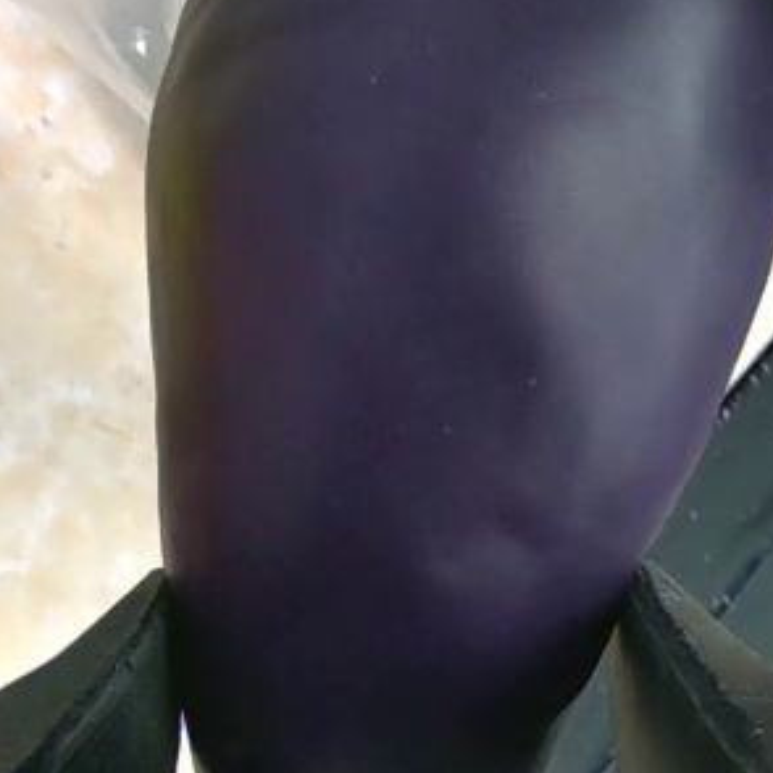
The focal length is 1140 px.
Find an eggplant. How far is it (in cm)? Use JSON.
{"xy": [469, 127], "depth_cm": 10.9}
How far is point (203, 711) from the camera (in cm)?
13.1
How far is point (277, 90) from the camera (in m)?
0.113
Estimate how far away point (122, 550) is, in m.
0.394
